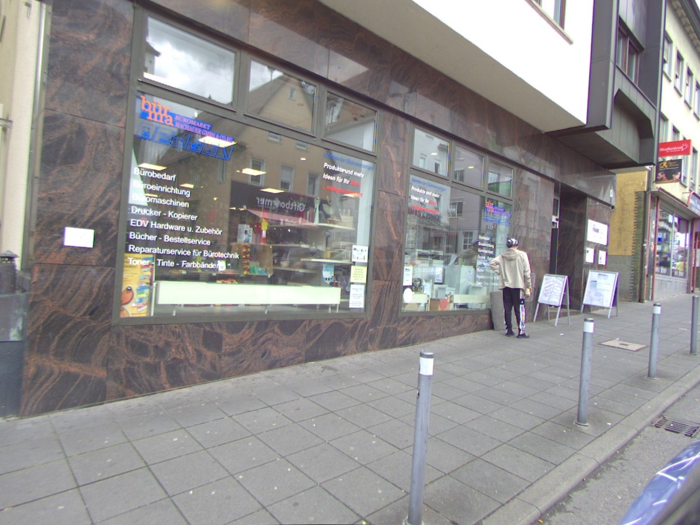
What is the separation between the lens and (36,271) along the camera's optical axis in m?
3.34

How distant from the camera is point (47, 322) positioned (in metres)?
3.40

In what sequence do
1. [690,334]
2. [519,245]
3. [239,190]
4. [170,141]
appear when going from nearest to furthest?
1. [170,141]
2. [519,245]
3. [690,334]
4. [239,190]

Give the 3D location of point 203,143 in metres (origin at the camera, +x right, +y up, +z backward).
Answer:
(-1.47, 1.14, -4.25)

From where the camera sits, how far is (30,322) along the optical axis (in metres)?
3.38

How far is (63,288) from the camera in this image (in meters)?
3.46

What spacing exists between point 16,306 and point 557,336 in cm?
788

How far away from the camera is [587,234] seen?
37.6 ft

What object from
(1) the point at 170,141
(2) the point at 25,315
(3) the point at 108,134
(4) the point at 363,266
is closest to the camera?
(2) the point at 25,315

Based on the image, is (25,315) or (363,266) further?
(363,266)

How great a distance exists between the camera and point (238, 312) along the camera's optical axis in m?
4.93

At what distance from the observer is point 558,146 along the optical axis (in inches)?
385

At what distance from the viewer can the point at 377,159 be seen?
6.01m

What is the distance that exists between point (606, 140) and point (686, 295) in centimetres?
1088

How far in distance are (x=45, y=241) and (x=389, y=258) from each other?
4.20m

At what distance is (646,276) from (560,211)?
520 cm

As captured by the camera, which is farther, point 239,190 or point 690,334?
point 239,190

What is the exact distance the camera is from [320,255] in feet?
20.7

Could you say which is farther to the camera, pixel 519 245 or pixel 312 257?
pixel 519 245

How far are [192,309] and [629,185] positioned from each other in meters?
15.4

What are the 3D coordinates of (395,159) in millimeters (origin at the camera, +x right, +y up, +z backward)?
(641, 1407, -6237)

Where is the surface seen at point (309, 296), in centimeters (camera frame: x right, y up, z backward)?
(-51, -41, -543)

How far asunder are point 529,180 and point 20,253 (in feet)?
28.2
